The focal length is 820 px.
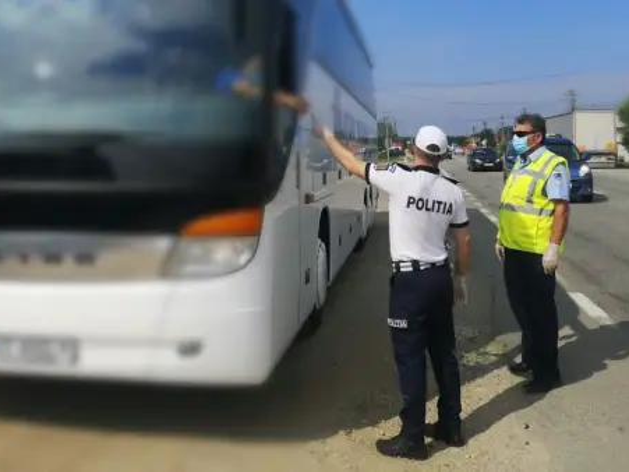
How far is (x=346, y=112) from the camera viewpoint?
839 cm

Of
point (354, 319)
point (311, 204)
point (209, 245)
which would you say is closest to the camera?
point (209, 245)

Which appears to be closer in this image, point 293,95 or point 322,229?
point 293,95

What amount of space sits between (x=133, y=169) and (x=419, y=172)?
4.72 ft

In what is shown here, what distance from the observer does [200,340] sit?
3.99 metres

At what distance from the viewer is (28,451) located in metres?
4.15

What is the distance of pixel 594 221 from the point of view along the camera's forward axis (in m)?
16.6

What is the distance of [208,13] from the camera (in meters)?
4.05

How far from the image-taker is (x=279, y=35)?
4199 millimetres

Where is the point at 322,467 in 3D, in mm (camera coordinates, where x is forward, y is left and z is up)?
(4110, -41, -1154)

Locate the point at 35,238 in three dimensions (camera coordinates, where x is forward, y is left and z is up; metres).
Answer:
(3.97, 1.36, -0.01)

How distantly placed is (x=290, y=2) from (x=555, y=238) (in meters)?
2.23

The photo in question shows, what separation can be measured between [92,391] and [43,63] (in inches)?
84.3

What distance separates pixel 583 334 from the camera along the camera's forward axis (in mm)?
7089

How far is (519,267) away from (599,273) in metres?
5.26

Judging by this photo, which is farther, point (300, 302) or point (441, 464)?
point (300, 302)

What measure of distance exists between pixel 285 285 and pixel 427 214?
0.91 metres

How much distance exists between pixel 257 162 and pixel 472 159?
45.8 metres

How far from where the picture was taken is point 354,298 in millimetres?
8507

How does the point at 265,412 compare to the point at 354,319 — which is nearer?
the point at 265,412

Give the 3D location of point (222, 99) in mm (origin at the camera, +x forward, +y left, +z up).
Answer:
(4001, 450, 665)

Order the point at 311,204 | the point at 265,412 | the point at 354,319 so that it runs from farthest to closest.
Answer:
the point at 354,319, the point at 311,204, the point at 265,412

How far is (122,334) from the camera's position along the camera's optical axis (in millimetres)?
3967
